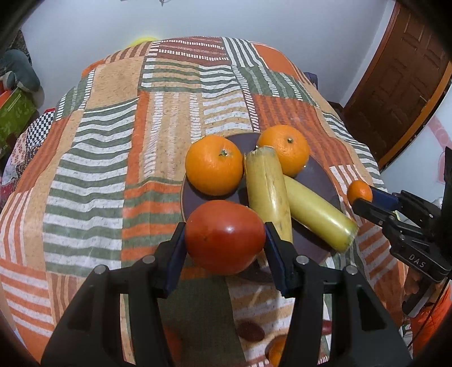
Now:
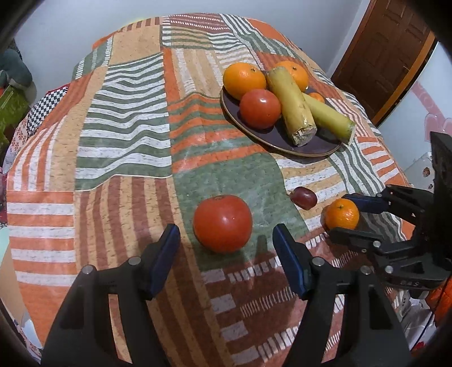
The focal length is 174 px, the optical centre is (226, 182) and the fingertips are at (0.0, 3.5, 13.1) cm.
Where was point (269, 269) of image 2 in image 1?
out of view
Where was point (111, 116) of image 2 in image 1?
[72, 194]
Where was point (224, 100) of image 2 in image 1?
[183, 193]
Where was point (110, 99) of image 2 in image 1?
[75, 167]
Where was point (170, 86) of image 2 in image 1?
[133, 156]
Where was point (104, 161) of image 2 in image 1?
[66, 250]
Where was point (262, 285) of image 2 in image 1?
out of view
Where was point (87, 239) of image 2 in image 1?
[60, 314]
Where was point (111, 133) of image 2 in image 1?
[70, 220]
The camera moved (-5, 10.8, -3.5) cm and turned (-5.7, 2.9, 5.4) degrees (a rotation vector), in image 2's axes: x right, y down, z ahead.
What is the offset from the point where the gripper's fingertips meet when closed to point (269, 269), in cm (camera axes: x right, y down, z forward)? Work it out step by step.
Same point in image 1: out of view, so can't triangulate
Estimated depth ≈ 12.9 cm
Right of the camera ≈ 3.6 cm
Down from the camera ≈ 7.3 cm
Offset = (right, down, depth) - fingertips = (3.6, 7.3, 12.9) - (0.0, 3.5, 13.1) = (3.6, 3.8, -0.2) cm
Between the fingers? no
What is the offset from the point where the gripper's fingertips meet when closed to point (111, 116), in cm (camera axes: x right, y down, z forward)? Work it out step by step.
Same point in image 1: (72, 194)
Lens distortion: too large to triangulate
Estimated depth ≈ 18.4 cm
Right of the camera ≈ -15.6 cm
Down from the camera ≈ -8.9 cm
Offset = (right, down, depth) - fingertips = (-15.6, -8.9, 18.4) - (0.0, 3.5, 13.1) = (-15.6, -12.4, 5.3) cm
Between the fingers? no
